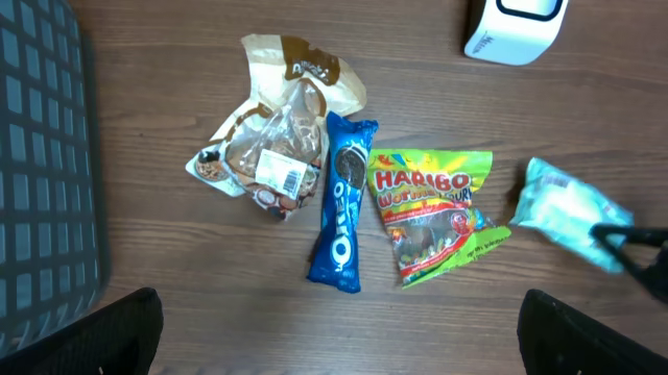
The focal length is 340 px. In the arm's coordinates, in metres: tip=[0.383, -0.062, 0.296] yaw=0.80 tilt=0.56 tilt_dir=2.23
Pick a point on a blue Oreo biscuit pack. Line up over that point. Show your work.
Blue Oreo biscuit pack: pixel (335, 272)
Where the gripper would land: (310, 242)
Gap right in the image ≈ 0.025 m
Gap up in the image ≈ -0.029 m
Image right, in the arm's axes = (cos(yaw), sin(yaw)) = (cos(0.80), sin(0.80)) = (0.697, 0.717)
Image up, in the arm's axes = (-sin(yaw), cos(yaw)) = (-0.717, 0.697)
Move = gap right × image right + gap up × image up = 0.025 × (0.697, 0.717) + (-0.029) × (-0.717, 0.697) = (0.038, -0.002) m
Goal = tip + move = (0.383, -0.062) + (0.038, -0.002) = (0.421, -0.064) m
Length of the move = √(0.038² + (-0.002)²) = 0.038 m
Lined up before the move (within 0.02 m)? 0.038 ≥ 0.02, so no
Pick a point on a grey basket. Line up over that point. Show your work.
Grey basket: pixel (54, 253)
Where the gripper would land: (310, 242)
Gap right in the image ≈ -0.212 m
Gap up in the image ≈ -0.005 m
Image right, in the arm's axes = (cos(yaw), sin(yaw)) = (cos(0.80), sin(0.80)) = (0.697, 0.717)
Image up, in the arm's axes = (-sin(yaw), cos(yaw)) = (-0.717, 0.697)
Move = gap right × image right + gap up × image up = -0.212 × (0.697, 0.717) + (-0.005) × (-0.717, 0.697) = (-0.144, -0.155) m
Goal = tip + move = (0.383, -0.062) + (-0.144, -0.155) = (0.239, -0.217) m
Length of the move = √((-0.144)² + (-0.155)²) = 0.212 m
Lined up before the move (within 0.02 m)? 0.212 ≥ 0.02, so no
